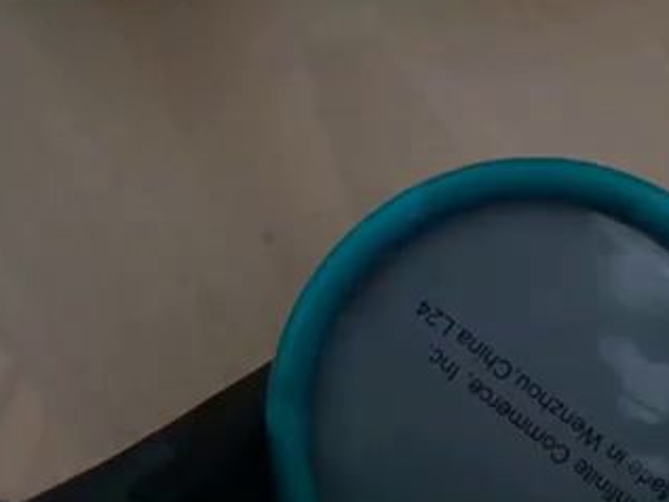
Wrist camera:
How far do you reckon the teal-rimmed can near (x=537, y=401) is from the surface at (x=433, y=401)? 1.2cm
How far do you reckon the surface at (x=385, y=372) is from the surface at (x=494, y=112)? 5.9cm
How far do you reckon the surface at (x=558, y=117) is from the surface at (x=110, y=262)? 7.9cm
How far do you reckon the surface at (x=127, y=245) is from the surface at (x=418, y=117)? 5.1cm
